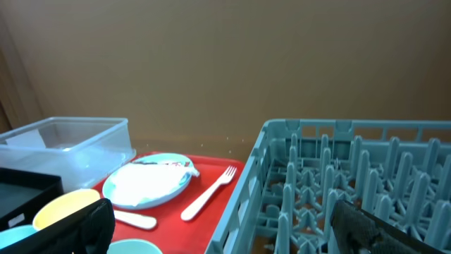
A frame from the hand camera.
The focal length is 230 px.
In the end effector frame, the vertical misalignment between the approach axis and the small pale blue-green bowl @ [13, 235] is 0.199 m down.
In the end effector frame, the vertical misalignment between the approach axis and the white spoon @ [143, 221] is 0.221 m down.
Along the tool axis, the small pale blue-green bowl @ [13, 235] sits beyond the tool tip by 0.152 m.
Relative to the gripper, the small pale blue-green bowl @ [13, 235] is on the left.
